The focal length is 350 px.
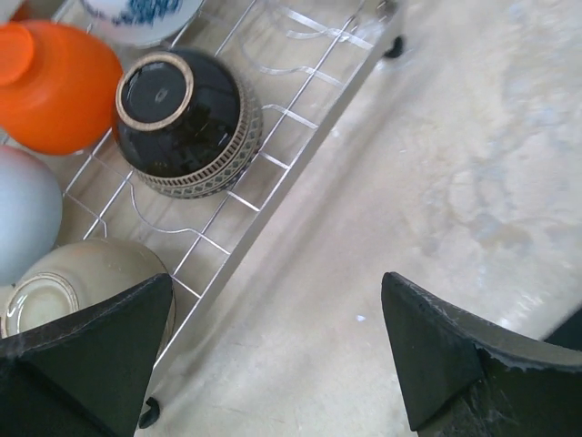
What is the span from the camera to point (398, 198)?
0.30 m

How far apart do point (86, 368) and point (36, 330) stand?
0.01 meters

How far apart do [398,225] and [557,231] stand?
0.12 m

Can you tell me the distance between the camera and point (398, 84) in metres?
0.31

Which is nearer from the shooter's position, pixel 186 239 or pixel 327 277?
pixel 327 277

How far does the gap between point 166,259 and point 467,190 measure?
0.873 ft

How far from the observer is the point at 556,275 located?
0.878 feet

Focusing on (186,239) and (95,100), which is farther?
(186,239)

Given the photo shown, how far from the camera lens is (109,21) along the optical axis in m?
0.28

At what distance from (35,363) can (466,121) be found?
0.32m

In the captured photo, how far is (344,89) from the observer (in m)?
0.25

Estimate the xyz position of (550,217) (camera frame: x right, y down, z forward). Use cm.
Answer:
(20.1, -0.4, 27.5)

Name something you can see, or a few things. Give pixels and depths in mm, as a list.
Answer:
- tan bowl (68, 283): 212 mm

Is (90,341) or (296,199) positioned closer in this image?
(90,341)

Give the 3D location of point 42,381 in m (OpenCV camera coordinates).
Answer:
(-0.051, 0.033, 0.071)

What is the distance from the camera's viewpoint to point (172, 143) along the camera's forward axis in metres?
0.22

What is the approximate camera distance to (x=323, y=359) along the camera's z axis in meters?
0.28

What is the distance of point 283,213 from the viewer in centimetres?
30.9
